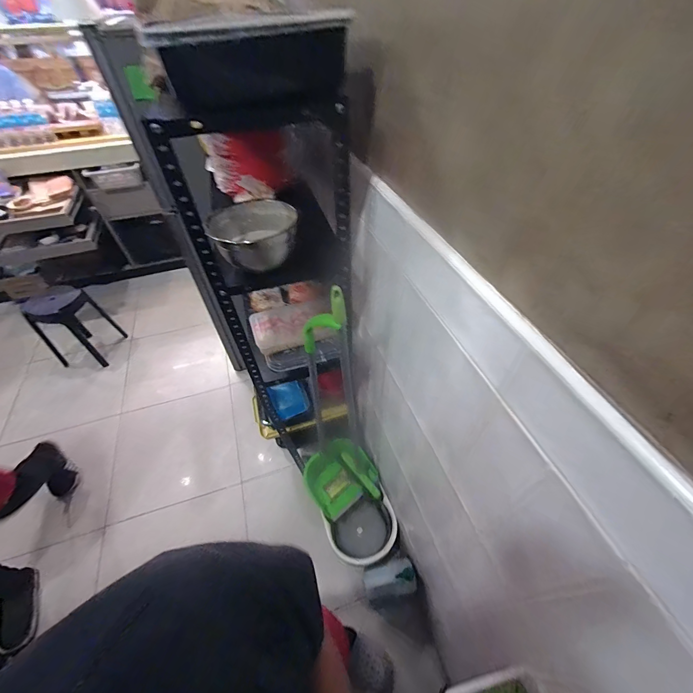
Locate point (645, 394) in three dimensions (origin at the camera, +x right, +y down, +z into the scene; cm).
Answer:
(25.2, 4.1, 26.9)

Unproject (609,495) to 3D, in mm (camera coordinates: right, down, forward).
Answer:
(261, 147, 317)

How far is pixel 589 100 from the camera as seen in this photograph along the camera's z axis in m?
0.27

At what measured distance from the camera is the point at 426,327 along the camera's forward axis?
23.13 inches

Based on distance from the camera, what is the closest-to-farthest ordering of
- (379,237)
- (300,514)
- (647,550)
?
(647,550)
(379,237)
(300,514)

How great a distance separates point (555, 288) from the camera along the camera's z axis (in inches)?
13.06

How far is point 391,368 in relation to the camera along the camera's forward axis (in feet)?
2.72

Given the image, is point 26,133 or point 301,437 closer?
point 301,437

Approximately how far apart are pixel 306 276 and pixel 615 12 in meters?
0.60

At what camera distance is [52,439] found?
1866mm

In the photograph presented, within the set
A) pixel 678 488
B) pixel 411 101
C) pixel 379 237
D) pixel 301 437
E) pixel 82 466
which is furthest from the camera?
pixel 82 466

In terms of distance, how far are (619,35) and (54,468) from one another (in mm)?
2311

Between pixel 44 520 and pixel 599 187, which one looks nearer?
pixel 599 187

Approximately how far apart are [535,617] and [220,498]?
1479mm

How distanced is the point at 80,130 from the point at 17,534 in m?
2.30

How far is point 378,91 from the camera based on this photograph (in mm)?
575

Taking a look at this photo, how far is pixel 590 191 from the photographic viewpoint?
282mm

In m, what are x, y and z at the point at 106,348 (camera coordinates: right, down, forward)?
(-1.754, 0.013, 2.345)

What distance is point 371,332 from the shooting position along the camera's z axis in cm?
94.7

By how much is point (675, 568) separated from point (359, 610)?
138.2cm

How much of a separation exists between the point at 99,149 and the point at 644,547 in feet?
9.86

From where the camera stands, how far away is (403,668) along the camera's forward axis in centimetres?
119.4
